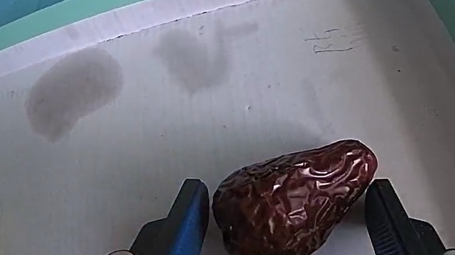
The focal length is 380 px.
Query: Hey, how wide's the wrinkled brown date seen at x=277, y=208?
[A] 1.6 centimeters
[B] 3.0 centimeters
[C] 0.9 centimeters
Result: B
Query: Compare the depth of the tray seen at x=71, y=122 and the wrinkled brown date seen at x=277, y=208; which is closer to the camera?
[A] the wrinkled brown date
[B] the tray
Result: A
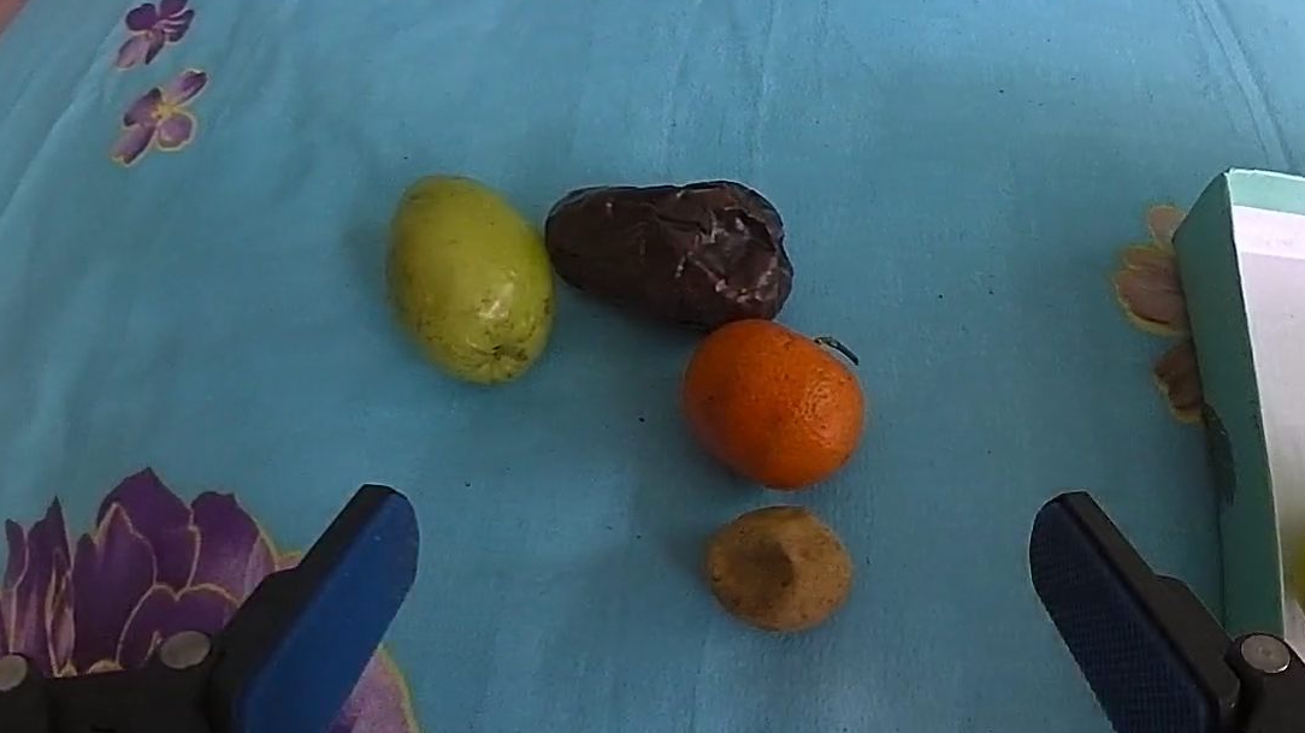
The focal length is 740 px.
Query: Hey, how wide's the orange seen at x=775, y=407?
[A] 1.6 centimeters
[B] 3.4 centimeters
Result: B
